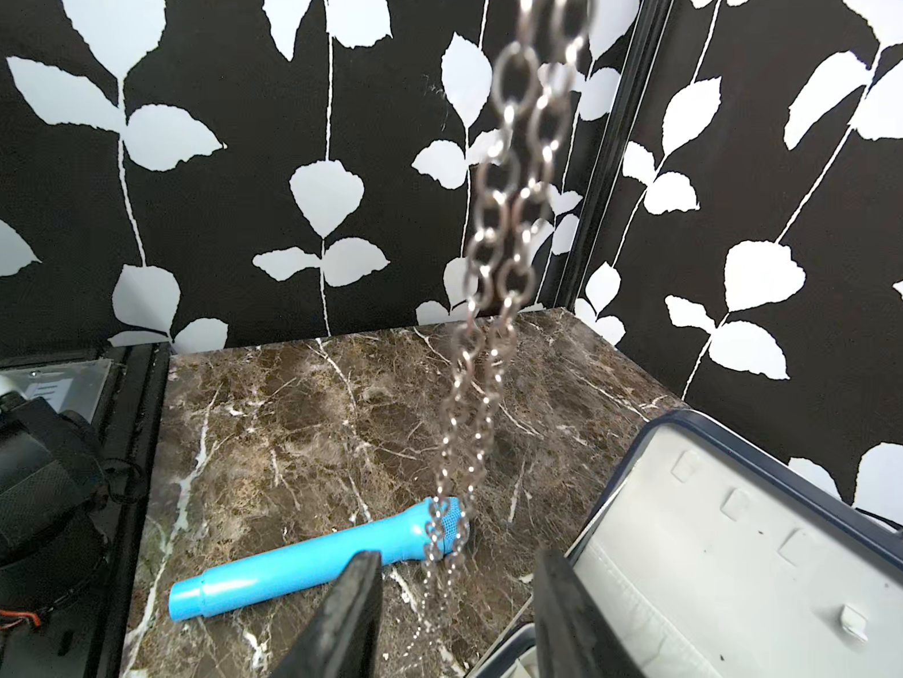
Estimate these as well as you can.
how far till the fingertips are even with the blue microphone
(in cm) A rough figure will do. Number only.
14
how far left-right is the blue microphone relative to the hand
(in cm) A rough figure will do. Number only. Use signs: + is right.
-11
